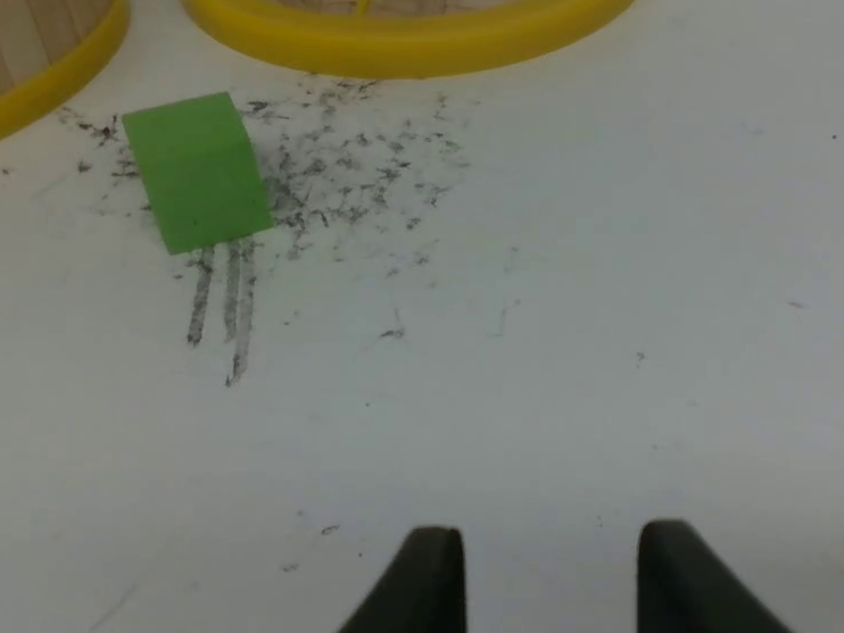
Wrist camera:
- Should a centred tool travel away from or towards the right side of the frame to grab the green cube seen at (x=193, y=155)?
- Away from
- Where should a robot be, left or right of the green cube seen at (x=193, y=155), to pull it away from the side edge of the picture it's nearest?
- Right
